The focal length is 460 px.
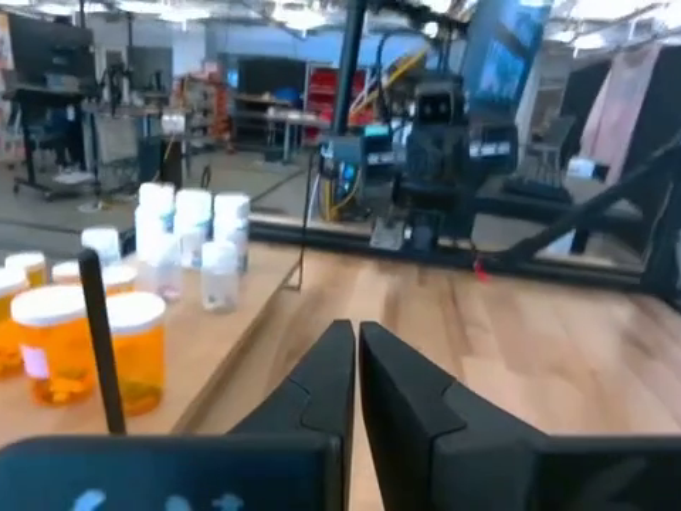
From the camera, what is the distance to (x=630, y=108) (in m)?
2.664

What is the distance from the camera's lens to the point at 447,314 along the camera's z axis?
1.714 ft

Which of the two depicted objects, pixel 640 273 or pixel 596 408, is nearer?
pixel 596 408

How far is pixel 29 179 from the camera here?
324.9cm

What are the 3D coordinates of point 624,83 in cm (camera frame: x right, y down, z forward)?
(164.2, -99.8, 273.8)

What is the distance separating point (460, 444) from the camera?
5.2 cm

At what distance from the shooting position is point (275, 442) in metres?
0.035

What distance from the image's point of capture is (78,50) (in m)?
3.446

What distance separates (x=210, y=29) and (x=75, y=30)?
3.363 ft

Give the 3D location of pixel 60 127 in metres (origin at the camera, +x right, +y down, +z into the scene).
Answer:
(-2.205, -1.011, 3.477)

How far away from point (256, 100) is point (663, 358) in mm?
3651

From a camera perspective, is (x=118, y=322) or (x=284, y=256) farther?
(x=284, y=256)

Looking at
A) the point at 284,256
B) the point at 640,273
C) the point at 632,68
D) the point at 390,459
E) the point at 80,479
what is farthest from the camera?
the point at 632,68

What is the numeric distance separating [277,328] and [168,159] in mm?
3315

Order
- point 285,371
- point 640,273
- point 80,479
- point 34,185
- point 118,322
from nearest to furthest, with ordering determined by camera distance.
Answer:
point 80,479 < point 118,322 < point 285,371 < point 640,273 < point 34,185

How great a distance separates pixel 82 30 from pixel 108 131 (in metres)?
0.778

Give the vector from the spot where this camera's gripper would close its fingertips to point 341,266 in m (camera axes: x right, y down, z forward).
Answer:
(-0.004, -0.005, 0.519)

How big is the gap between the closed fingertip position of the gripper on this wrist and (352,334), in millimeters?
14

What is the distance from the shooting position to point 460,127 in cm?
57.0

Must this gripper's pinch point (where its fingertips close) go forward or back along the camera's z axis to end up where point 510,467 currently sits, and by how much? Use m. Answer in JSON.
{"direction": "back", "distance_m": 0.071}

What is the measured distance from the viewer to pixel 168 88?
3.623 metres

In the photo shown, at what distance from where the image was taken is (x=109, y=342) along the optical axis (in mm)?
192

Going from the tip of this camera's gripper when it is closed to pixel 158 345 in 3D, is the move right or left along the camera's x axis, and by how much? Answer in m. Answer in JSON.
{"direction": "left", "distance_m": 0.118}

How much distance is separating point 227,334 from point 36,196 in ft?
10.977

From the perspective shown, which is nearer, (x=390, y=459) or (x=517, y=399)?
(x=390, y=459)

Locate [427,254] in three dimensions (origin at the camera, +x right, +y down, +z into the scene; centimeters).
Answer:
(12.3, -0.1, 66.1)

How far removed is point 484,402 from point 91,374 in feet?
0.930
